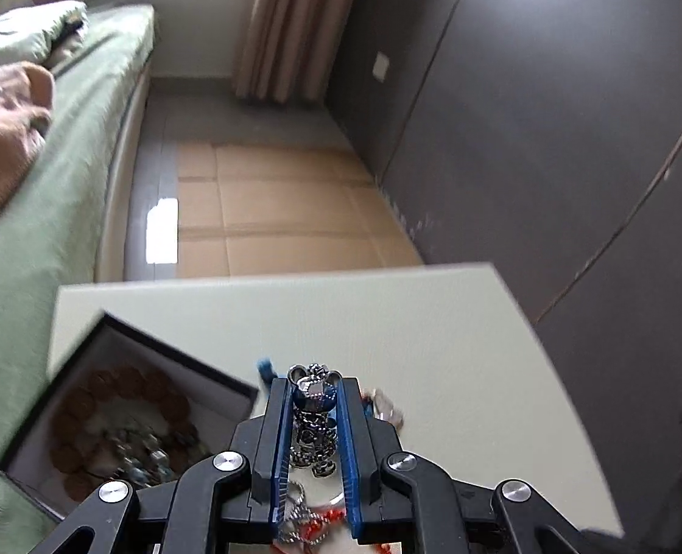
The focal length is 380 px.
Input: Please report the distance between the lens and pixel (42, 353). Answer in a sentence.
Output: I'd say 21 centimetres.
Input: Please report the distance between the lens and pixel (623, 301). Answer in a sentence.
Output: I'd say 54 centimetres.
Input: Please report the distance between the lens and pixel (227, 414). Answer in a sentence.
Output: I'd say 21 centimetres.
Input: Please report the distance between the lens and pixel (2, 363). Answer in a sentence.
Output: I'd say 18 centimetres.
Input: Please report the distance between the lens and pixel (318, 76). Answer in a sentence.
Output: I'd say 151 centimetres.
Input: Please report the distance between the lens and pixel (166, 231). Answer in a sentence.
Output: I'd say 91 centimetres.
